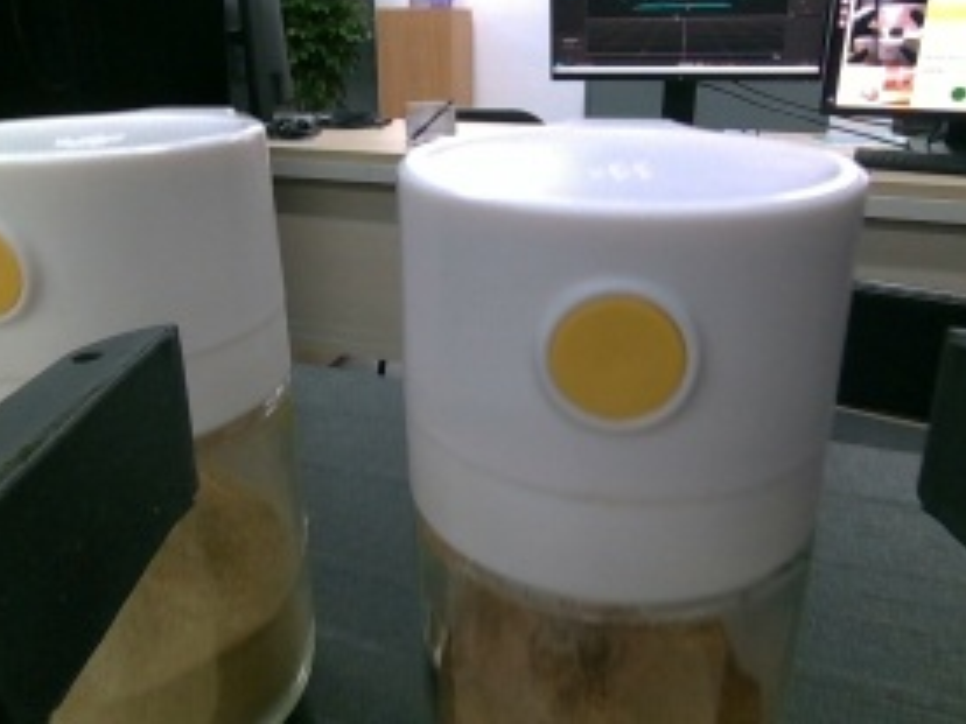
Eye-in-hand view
Trimming a strip off just one side edge, which side, right or left, would you crop to cut out the white-lidded jar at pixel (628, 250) but keep the white lid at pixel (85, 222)?
(A) right
(B) left
(A) right
Suppose something hits the yellow disc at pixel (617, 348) on the side next to the white lid. Does the yellow disc move right or left in the image?
(A) right
(B) left
(A) right
Pulling a blind down over this picture from the top, which disappears first: the yellow disc or the white lid?
(A) the yellow disc
(B) the white lid
(B) the white lid
Suppose the wrist-camera picture is spun 180 degrees. Of the yellow disc or the white lid, which ends up closer to the image's bottom?
(A) the white lid
(B) the yellow disc
(A) the white lid
